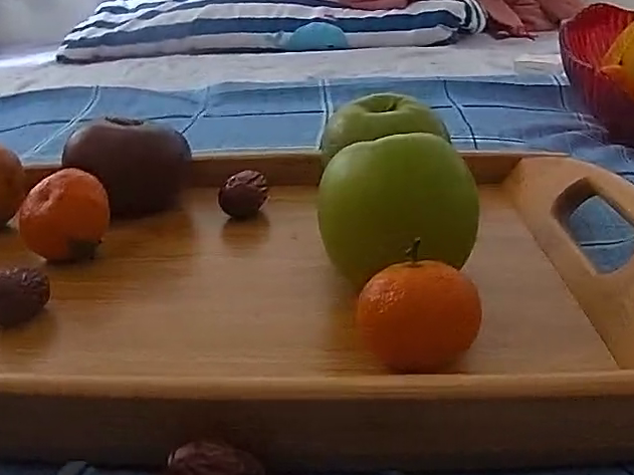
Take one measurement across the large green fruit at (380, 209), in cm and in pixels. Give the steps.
Actual size ≈ 5.6 cm
Edge pixels: (319, 222), (477, 190)
Apparent size = √((477 − 319)² + (222 − 190)²) = 161 px
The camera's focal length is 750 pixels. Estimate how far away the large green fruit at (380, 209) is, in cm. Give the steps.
Depth = focal length × actual size / apparent size = 750 × 5.6 / 161 = 26.1 cm
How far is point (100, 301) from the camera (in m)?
0.282
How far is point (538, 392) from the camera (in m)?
0.169
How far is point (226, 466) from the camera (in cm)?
17.2
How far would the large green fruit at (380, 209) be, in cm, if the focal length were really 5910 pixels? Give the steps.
Depth = focal length × actual size / apparent size = 5910 × 5.6 / 161 = 205.6 cm
